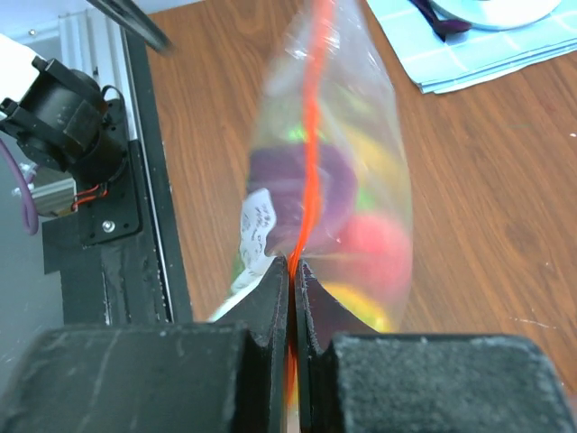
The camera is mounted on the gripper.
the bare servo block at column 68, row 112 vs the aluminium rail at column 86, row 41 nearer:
the bare servo block
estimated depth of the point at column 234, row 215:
41.8 centimeters
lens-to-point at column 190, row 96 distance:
48.4 centimeters
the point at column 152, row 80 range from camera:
49.9 centimeters
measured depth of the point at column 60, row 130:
31.4 centimeters
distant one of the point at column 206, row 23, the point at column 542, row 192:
the point at column 206, row 23
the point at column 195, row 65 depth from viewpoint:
50.3 centimeters
